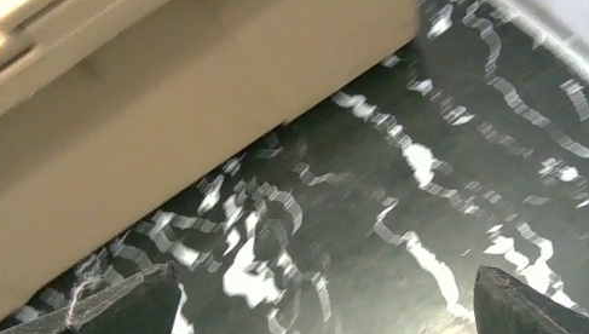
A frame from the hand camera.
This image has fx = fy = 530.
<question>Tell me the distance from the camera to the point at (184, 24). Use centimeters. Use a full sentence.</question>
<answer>The depth of the point at (184, 24) is 23.7 cm.</answer>
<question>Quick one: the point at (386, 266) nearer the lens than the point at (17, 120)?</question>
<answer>No</answer>
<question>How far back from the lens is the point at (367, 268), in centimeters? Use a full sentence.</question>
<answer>In camera coordinates, the point at (367, 268) has a depth of 29.7 cm.</answer>
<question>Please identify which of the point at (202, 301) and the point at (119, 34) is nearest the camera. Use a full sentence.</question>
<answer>In the depth comparison of the point at (202, 301) and the point at (119, 34), the closer one is the point at (119, 34).</answer>
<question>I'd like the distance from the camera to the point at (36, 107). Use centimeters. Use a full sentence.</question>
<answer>Along the camera's viewing axis, the point at (36, 107) is 23.2 cm out.</answer>
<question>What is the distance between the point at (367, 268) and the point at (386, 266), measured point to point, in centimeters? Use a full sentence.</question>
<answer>The distance of the point at (367, 268) from the point at (386, 266) is about 1.1 cm.</answer>
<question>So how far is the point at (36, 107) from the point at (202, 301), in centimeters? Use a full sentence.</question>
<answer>The real-world distance between the point at (36, 107) and the point at (202, 301) is approximately 14.8 cm.</answer>
